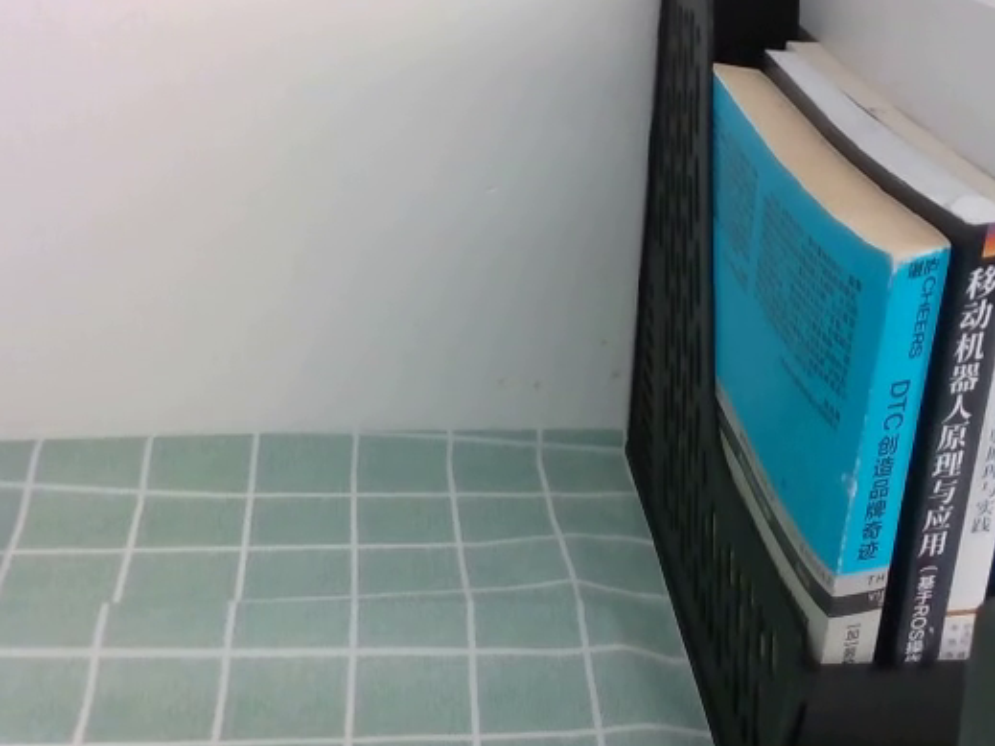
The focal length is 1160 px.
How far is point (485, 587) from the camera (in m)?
0.571
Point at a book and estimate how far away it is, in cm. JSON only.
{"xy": [829, 269], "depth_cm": 35.4}
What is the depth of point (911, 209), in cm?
34.9
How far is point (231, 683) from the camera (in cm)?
49.6
